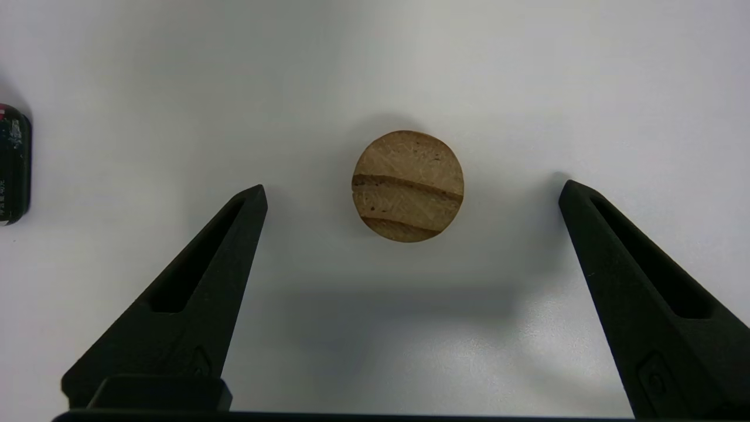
### The small tan striped cylinder seen at (407, 180) — how wide is it in reality?
A: 7.3 centimetres B: 11.2 centimetres C: 4.8 centimetres D: 3.2 centimetres
D

